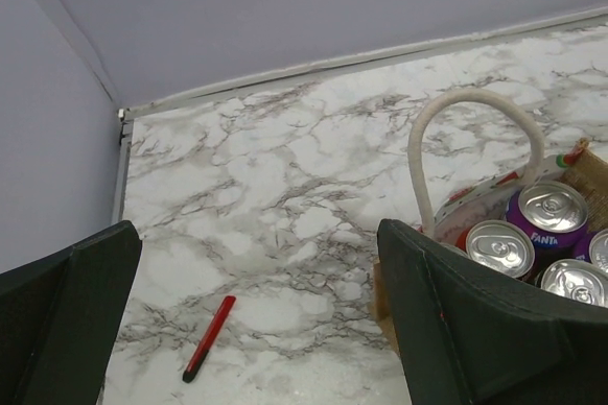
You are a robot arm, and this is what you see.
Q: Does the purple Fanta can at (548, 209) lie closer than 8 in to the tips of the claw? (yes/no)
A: No
